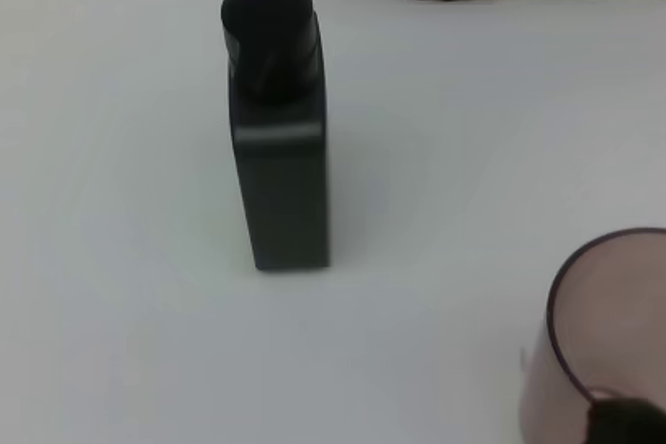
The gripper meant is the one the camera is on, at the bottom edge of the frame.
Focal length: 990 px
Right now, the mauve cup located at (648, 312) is 24.7 centimeters from the gripper tips.
